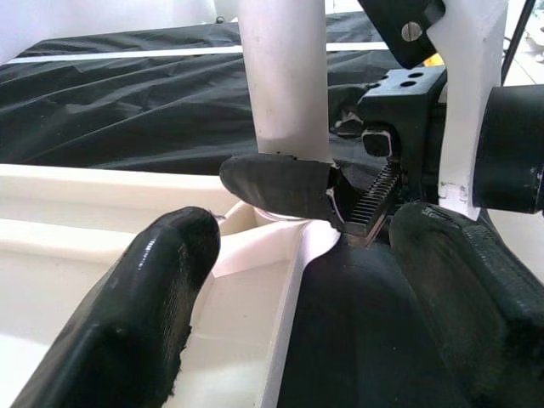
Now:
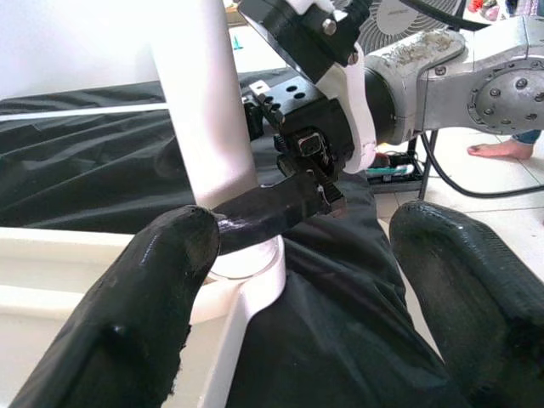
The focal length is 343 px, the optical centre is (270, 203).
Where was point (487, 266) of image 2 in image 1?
on the gripper
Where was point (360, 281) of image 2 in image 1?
hidden
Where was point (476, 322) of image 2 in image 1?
on the gripper
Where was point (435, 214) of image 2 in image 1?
on the gripper
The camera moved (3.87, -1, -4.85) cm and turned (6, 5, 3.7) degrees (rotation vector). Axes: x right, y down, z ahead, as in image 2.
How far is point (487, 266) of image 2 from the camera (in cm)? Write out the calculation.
Match in image 1: it moves with the camera, so can't triangulate
Depth ~ 6.3 cm
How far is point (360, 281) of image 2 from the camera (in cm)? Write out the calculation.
Match in image 1: hidden, so can't triangulate
Depth ~ 27.6 cm
